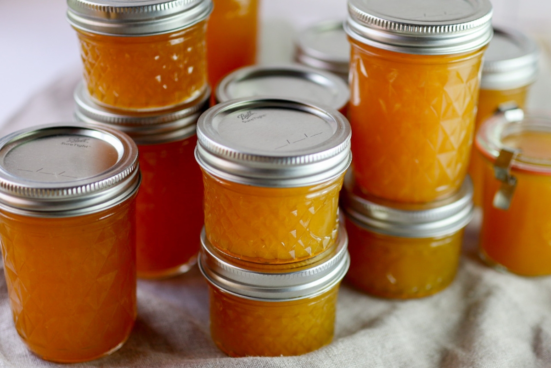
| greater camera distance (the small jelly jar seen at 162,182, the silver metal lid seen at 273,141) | small jelly jar |
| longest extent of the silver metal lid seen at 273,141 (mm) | 69 |
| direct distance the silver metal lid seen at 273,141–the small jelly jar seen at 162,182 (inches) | 4 |
